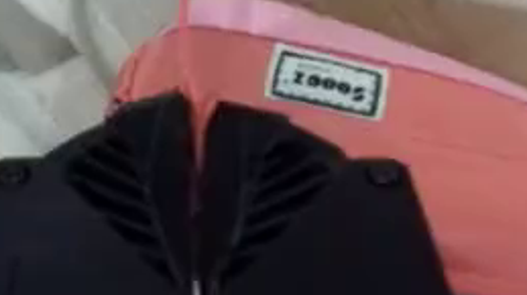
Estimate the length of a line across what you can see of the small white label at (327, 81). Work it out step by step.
Physical size ≈ 3.4 cm
Edge pixels: (272, 69), (381, 94)
Size in pixels = √((381 - 272)² + (94 - 69)²) = 112 px
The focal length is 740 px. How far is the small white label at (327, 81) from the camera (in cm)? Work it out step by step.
Depth = focal length × physical size / size in pixels = 740 × 3.4 / 112 = 22.5 cm
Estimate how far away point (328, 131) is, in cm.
22.7
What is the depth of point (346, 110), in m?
0.23
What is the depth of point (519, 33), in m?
0.25
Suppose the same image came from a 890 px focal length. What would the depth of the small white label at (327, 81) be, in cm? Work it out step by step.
Depth = focal length × physical size / size in pixels = 890 × 3.4 / 112 = 27.0 cm
